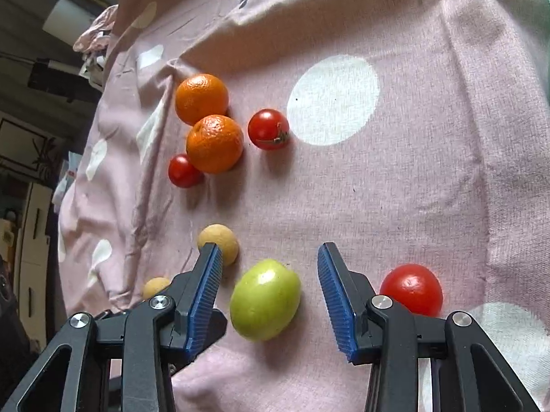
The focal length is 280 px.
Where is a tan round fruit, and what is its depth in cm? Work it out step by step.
Pixel: (221, 235)
Edge pixels: (201, 231), (237, 253)
Apparent span = sqrt((237 - 201)**2 + (253 - 231)**2) = 42 px
Actual span ~ 2.8 cm
Distance = focal length * actual span / apparent span = 280 * 2.8 / 42 = 18.7 cm
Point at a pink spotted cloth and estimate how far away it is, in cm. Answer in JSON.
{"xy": [377, 4], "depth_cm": 15.9}
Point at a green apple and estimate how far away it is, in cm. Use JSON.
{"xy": [266, 295], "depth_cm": 12.4}
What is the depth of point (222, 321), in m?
0.126
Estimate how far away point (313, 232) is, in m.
0.157
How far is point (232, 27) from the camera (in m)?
0.222
